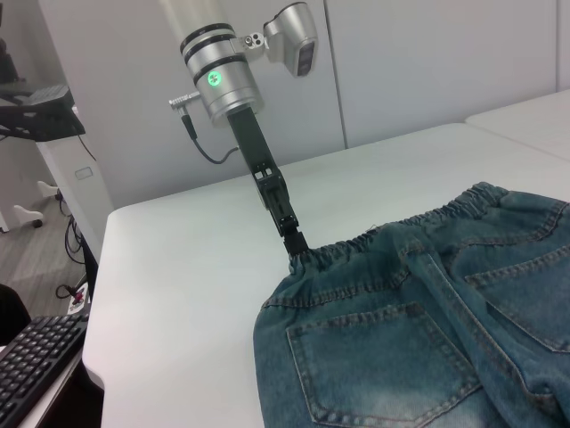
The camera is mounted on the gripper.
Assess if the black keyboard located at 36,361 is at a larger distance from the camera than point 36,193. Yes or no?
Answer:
no
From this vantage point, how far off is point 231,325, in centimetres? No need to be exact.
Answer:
49 cm
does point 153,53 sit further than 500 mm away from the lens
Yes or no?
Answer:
yes
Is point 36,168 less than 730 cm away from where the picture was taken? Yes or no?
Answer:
yes
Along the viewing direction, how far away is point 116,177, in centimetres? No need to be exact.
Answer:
86 cm
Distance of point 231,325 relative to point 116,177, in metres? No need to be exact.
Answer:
0.46 m
